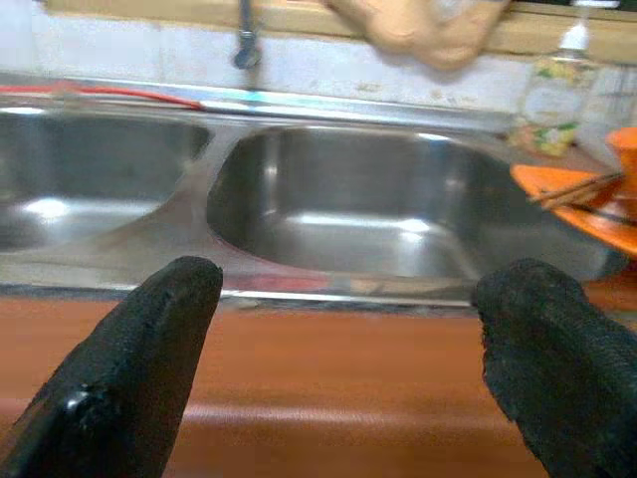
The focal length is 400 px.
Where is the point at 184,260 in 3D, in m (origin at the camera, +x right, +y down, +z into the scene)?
(-0.031, 0.006, 0.092)

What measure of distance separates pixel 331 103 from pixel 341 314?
477 millimetres

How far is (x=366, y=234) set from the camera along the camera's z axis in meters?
0.59

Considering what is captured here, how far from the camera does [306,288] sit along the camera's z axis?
0.678 feet

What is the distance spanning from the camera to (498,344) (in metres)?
0.09

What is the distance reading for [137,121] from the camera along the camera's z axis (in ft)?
1.77

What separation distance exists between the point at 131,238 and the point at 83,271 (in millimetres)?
45

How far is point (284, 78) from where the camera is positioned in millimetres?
605

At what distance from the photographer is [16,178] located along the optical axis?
1.797ft

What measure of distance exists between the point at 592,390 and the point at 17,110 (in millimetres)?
662

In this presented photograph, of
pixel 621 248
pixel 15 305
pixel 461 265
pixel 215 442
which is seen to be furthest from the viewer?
pixel 461 265

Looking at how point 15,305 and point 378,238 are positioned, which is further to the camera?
point 378,238

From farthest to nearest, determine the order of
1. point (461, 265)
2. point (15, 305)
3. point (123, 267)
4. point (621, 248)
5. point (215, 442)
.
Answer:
point (461, 265) → point (621, 248) → point (123, 267) → point (15, 305) → point (215, 442)

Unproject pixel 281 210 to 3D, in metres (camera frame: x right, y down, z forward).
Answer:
(-0.053, -0.036, 0.565)

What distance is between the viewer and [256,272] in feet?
0.71

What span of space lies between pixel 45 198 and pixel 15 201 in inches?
1.36

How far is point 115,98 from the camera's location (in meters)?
0.58

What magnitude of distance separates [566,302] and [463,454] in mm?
100

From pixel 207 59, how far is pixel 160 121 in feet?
0.43

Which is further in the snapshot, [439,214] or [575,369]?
[439,214]

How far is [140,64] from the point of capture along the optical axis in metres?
0.59

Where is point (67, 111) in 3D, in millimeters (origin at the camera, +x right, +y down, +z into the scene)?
(-336, -167, 533)

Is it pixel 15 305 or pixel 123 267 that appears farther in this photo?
pixel 123 267
